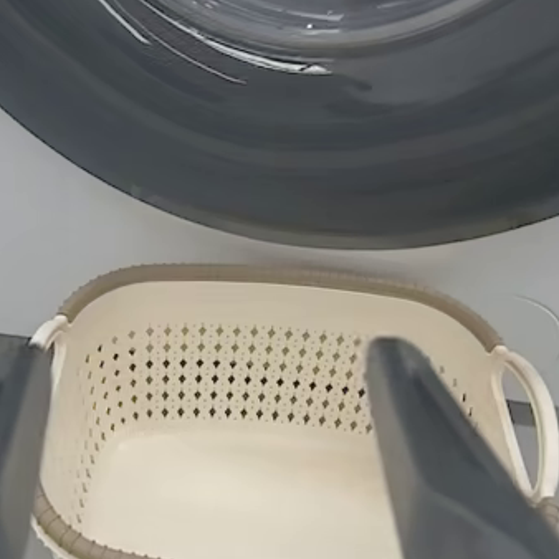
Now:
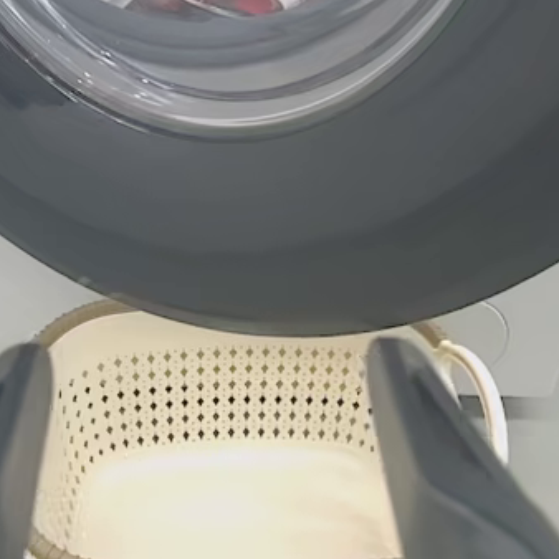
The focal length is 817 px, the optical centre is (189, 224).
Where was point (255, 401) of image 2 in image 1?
[287, 384]
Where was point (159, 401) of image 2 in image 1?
[188, 374]
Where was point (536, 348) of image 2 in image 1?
out of view
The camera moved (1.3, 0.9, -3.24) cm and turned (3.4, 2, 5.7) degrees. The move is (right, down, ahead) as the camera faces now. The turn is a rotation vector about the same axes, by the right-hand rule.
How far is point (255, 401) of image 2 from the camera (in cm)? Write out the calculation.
Same point in image 1: (287, 384)
Lens distortion: small
Without the rotation = (287, 384) rotated by (-3.4, -2, -5.7) degrees = (277, 425)
Disparity in y = 425 - 401 = 24 px
Pixels from centre = 425 - 224 = 201 px
Depth = (focal length * move down - pixels from centre * move ahead) / disparity = (817 * 0.9 - 201 * (-3.24)) / 24 = (735.3 - (-651.24)) / 24 = 1386.54 / 24 = 57.8 cm
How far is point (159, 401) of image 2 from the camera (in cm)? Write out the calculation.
Same point in image 1: (188, 374)
Lens distortion: small
Without the rotation = (188, 374) rotated by (-3.4, -2, -5.7) degrees = (177, 425)
Disparity in y = 425 - 401 = 24 px
Pixels from centre = 425 - 224 = 201 px
Depth = (focal length * move down - pixels from centre * move ahead) / disparity = (817 * 0.9 - 201 * (-3.24)) / 24 = (735.3 - (-651.24)) / 24 = 1386.54 / 24 = 57.8 cm
